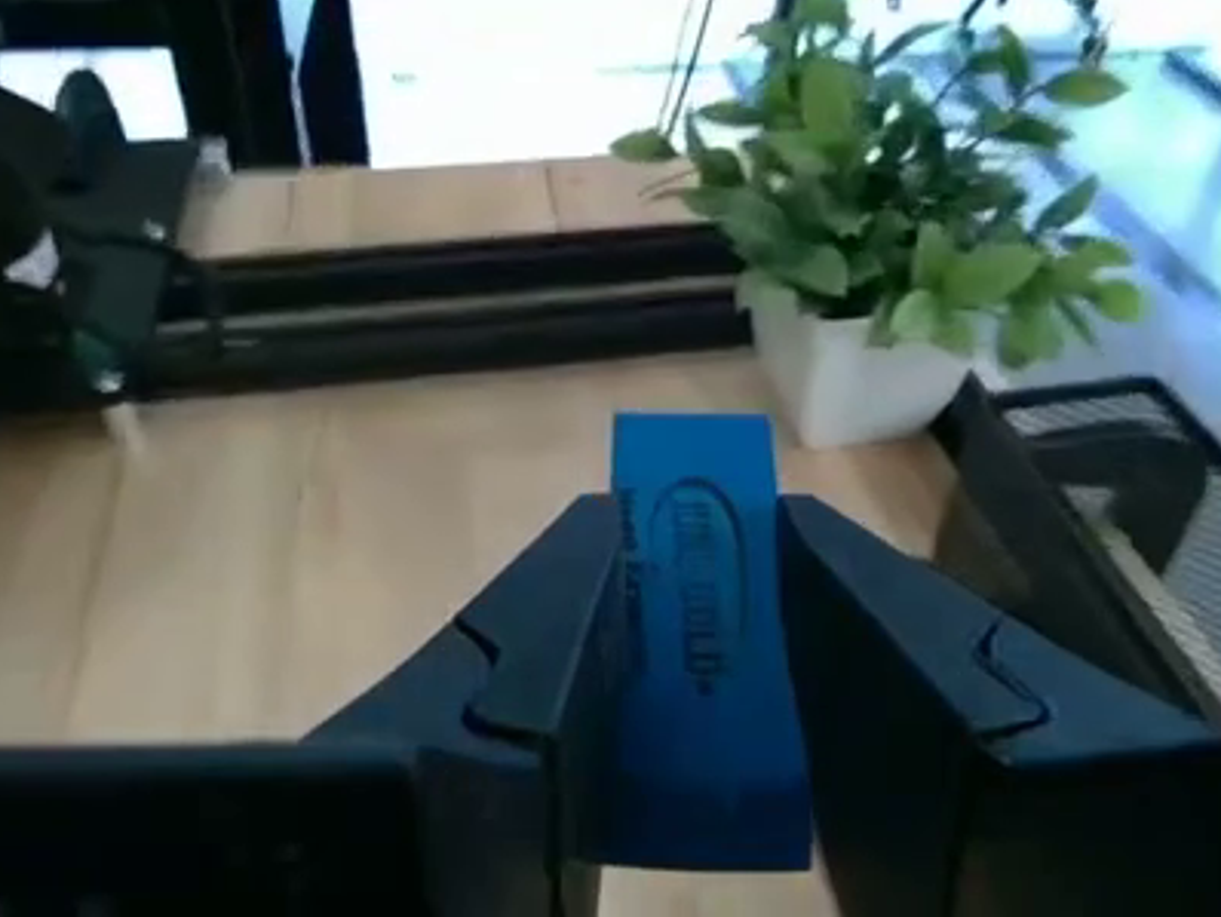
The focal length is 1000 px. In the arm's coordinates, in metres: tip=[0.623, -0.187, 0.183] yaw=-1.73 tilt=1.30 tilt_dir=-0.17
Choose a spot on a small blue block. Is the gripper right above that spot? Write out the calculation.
Small blue block: at (691, 617)
Going straight down, the gripper lands at: (709, 534)
Offset right in the picture ≈ -0.003 m
Offset up in the picture ≈ -0.013 m
Picture right, in the arm's axes = (cos(yaw), sin(yaw)) = (cos(-1.73), sin(-1.73)) = (-0.159, -0.987)
Picture up, in the arm's axes = (-sin(yaw), cos(yaw)) = (0.987, -0.159)
Move = offset right × picture right + offset up × picture up = -0.003 × (-0.159, -0.987) + (-0.013) × (0.987, -0.159) = (-0.012, 0.005) m
Target = tip + move = (0.623, -0.187) + (-0.012, 0.005) = (0.611, -0.182) m
Distance to move = √((-0.012)² + 0.005²) = 0.013 m
Lined up (within 0.02 m)? 0.013 < 0.02, so yes
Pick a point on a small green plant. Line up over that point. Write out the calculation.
Small green plant: at (900, 200)
Going straight down, the gripper lands at: (709, 534)
Offset right in the picture ≈ 0.078 m
Offset up in the picture ≈ 0.199 m
Picture right, in the arm's axes = (cos(yaw), sin(yaw)) = (cos(-1.73), sin(-1.73)) = (-0.159, -0.987)
Picture up, in the arm's axes = (-sin(yaw), cos(yaw)) = (0.987, -0.159)
Move = offset right × picture right + offset up × picture up = 0.078 × (-0.159, -0.987) + 0.199 × (0.987, -0.159) = (0.184, -0.109) m
Target = tip + move = (0.623, -0.187) + (0.184, -0.109) = (0.807, -0.296) m
Distance to move = √(0.184² + (-0.109)²) = 0.214 m
Already lined up (within 0.02 m)? 0.214 ≥ 0.02, so no
